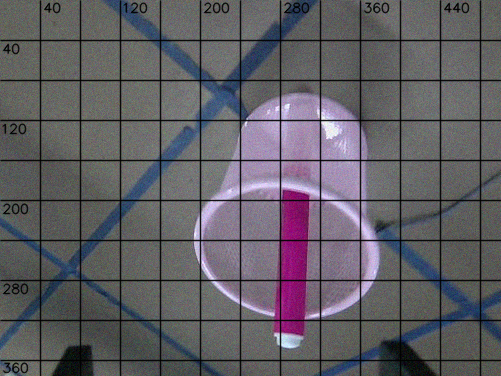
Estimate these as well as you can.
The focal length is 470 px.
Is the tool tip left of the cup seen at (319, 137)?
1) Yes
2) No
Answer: 1) Yes
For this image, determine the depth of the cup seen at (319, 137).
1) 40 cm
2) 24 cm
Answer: 2) 24 cm
